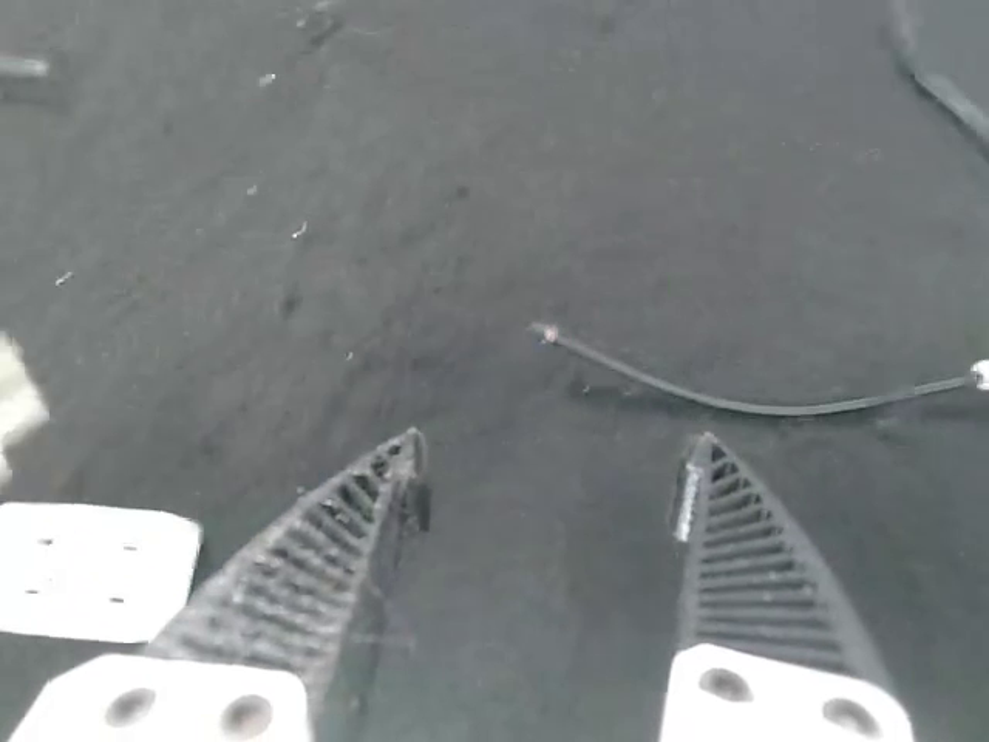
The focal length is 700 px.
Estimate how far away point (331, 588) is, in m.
0.09
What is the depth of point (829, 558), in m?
0.19
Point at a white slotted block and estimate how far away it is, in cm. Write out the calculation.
Location: (93, 571)
Endpoints: (91, 641), (102, 505)
Size in the image = √((102 - 91)² + (641 - 505)²) = 136 px
Real size ≈ 3.3 cm
Depth = focal length × real size / size in the image = 700 × 3.3 / 136 = 17.0 cm
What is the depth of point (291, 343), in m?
0.21
